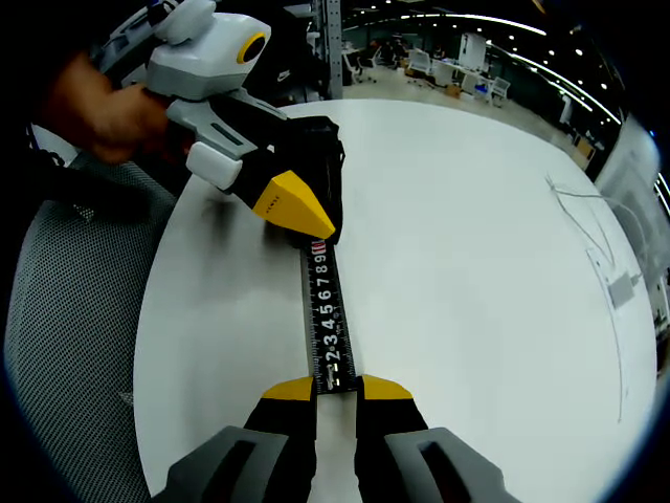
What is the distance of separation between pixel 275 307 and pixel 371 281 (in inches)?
2.75

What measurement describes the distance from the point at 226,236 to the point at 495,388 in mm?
254

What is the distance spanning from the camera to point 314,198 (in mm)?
138

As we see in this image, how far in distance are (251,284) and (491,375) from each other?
0.624 ft

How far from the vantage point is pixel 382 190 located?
0.201 metres

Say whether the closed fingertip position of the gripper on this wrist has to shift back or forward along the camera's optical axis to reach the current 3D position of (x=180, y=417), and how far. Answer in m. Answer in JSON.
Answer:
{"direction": "back", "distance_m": 0.021}

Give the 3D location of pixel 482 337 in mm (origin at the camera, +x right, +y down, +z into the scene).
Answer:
(104, 51, 130)

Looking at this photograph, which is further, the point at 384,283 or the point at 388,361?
the point at 384,283

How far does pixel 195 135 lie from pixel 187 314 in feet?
0.440

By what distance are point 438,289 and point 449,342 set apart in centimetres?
3.9

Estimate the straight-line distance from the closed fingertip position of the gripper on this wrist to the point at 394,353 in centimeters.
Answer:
3.3

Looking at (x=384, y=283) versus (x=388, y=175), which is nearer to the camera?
(x=384, y=283)

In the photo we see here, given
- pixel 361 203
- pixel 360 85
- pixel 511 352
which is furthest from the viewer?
pixel 360 85

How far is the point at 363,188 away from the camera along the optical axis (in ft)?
0.667

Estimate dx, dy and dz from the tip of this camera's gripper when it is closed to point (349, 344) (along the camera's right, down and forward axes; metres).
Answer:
(0.002, -0.019, -0.009)

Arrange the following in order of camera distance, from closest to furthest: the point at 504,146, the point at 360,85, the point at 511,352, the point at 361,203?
the point at 511,352
the point at 361,203
the point at 504,146
the point at 360,85

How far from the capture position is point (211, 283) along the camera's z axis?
161 millimetres

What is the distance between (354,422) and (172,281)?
0.190 m

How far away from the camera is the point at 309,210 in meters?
0.132

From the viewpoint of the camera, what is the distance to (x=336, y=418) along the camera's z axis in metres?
0.112

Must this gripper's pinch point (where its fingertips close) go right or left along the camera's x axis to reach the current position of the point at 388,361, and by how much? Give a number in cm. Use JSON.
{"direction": "right", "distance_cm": 2.8}

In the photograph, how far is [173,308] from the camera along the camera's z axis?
150 mm

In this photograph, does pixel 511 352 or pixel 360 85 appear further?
pixel 360 85

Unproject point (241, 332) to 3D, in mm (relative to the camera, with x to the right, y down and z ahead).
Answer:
(-68, 46, 141)

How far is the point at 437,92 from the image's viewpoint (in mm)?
2501

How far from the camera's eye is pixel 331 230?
142 millimetres

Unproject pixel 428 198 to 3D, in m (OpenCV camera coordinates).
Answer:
(0.087, -0.065, 0.194)
